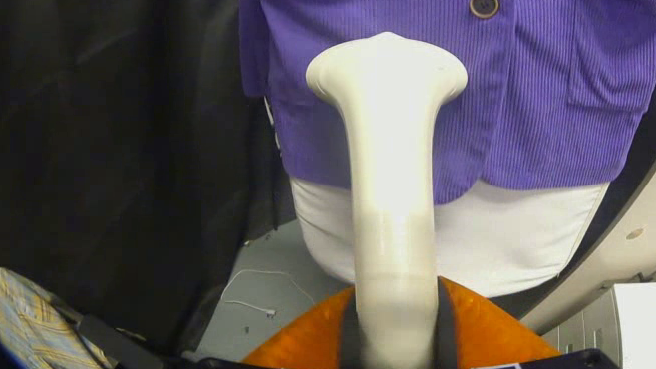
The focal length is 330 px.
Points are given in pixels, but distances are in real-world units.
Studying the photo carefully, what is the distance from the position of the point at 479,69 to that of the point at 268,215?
130.8 cm

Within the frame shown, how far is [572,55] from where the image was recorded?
19.1 centimetres

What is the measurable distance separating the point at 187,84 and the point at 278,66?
0.738 metres

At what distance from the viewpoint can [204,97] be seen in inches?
37.25

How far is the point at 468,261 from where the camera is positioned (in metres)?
0.373

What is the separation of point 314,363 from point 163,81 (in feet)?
3.057

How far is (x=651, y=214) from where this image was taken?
323 millimetres

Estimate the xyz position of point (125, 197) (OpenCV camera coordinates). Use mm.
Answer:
(-587, 57, 802)

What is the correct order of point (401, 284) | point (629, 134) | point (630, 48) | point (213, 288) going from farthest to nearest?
point (213, 288) > point (629, 134) > point (630, 48) > point (401, 284)

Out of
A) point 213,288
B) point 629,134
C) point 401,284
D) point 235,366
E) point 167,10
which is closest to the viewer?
point 235,366

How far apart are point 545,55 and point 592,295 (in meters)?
0.724

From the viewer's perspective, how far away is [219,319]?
1.236m

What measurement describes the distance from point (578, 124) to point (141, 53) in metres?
0.928

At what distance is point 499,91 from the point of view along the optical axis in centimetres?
21.6

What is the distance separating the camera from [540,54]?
20.0 centimetres

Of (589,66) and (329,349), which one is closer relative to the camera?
(329,349)

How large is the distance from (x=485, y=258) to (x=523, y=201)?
4.38 inches

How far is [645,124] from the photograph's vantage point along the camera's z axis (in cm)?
25.9

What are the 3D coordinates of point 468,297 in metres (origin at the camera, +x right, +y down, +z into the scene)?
(0.053, 0.054, 0.115)

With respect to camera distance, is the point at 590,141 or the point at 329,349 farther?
the point at 590,141

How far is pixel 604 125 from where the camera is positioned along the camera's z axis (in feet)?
0.707

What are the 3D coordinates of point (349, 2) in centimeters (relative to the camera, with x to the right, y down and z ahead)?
(0.9, -16.3, 22.0)

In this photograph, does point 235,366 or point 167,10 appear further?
point 167,10
